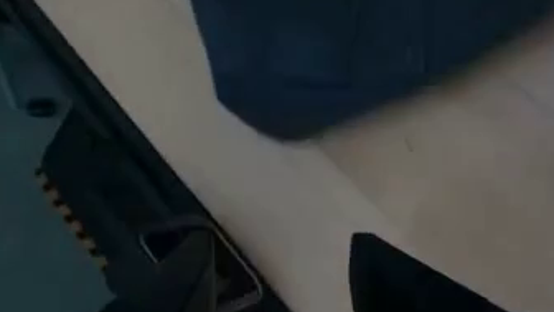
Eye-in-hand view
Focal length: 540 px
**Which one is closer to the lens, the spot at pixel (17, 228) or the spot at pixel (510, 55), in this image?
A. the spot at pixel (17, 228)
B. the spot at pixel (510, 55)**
B. the spot at pixel (510, 55)

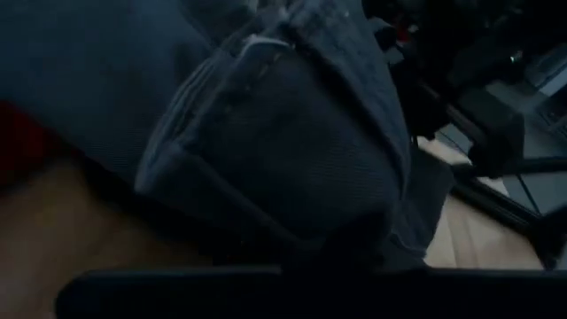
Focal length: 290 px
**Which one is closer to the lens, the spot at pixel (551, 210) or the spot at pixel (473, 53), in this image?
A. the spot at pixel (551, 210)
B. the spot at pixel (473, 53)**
B. the spot at pixel (473, 53)

